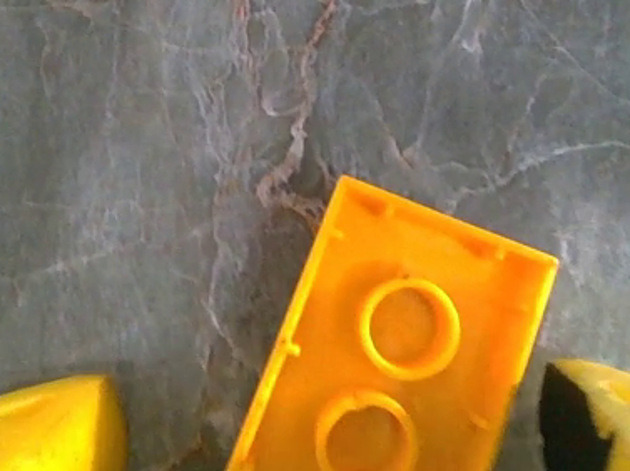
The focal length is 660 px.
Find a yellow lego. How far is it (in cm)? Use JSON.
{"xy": [368, 445], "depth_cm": 8.6}
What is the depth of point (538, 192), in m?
0.10
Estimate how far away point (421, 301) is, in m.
0.09
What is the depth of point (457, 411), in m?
0.09
